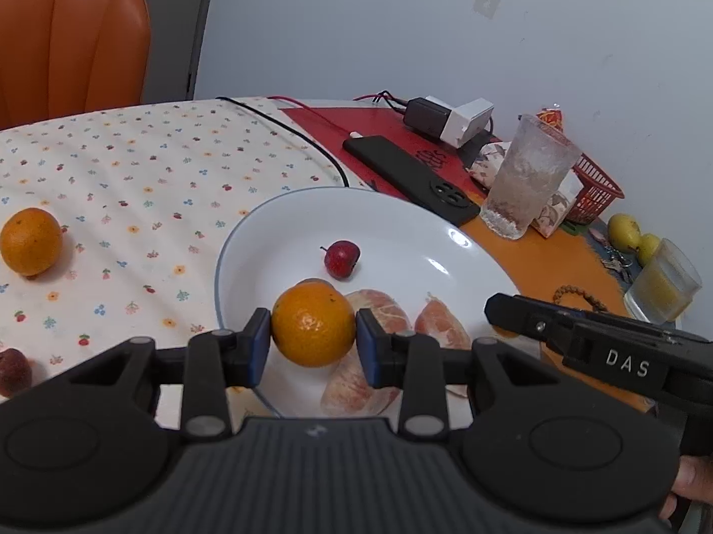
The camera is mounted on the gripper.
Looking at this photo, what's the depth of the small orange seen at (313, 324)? 5.4 inches.
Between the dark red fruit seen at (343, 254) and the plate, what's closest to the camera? The dark red fruit.
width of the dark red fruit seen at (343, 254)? 1.0 inches.
